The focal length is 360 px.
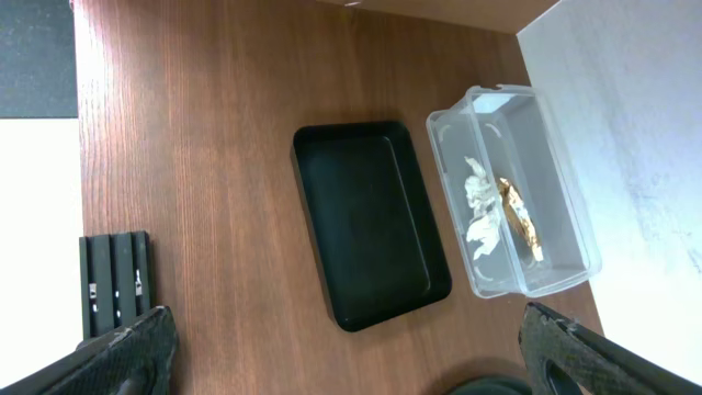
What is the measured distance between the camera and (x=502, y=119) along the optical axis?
668mm

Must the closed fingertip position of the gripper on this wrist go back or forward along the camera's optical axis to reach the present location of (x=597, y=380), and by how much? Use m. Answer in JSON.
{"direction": "back", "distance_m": 0.028}

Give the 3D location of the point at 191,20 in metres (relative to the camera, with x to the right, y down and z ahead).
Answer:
(-0.221, -0.244, 0.484)

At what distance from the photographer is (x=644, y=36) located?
574 mm

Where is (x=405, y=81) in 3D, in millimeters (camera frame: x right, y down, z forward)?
(91, -202, 615)

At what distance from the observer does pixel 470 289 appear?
1.854 feet

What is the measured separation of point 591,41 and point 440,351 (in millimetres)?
615

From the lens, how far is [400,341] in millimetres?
494

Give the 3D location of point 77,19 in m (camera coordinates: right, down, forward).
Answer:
(-0.333, -0.217, 0.426)

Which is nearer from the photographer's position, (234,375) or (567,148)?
(234,375)

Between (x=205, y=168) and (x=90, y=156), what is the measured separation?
4.77 inches

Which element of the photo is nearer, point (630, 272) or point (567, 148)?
point (630, 272)

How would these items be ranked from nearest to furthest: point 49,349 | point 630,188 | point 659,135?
point 49,349
point 659,135
point 630,188

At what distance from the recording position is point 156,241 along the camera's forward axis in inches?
15.78

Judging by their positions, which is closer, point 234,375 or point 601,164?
point 234,375

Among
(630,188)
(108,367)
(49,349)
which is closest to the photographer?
(108,367)

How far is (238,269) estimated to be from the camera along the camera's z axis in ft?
1.410

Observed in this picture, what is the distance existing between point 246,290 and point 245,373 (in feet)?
0.305

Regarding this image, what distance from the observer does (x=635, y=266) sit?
2.030 ft

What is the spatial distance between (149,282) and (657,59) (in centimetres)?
79.1

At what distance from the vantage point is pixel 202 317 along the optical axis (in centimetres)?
40.1

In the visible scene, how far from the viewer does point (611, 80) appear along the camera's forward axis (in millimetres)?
625

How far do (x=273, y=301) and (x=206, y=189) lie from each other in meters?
0.160

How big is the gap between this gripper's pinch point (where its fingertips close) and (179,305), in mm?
366

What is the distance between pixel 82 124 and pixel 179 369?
29.4cm

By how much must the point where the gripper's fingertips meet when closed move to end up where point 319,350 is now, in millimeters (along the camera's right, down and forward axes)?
(-40, 157, 351)

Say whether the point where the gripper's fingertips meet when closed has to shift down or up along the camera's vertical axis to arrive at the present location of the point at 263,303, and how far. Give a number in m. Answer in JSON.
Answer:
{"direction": "down", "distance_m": 0.094}
